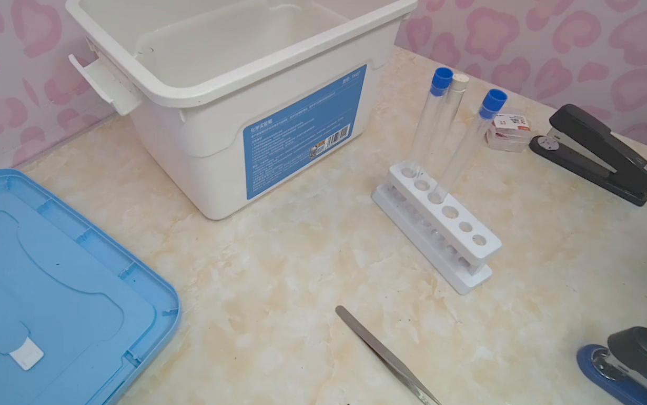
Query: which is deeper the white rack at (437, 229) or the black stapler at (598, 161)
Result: The black stapler, by depth.
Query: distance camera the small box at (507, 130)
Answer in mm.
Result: 544 mm.
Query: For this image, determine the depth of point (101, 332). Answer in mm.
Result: Close to 307 mm.
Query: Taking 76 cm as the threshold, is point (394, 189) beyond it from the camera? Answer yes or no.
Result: no
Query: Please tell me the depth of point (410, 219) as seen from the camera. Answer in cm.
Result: Maybe 43.1 cm.
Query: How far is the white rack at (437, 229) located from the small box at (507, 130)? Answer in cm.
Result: About 24.2 cm.
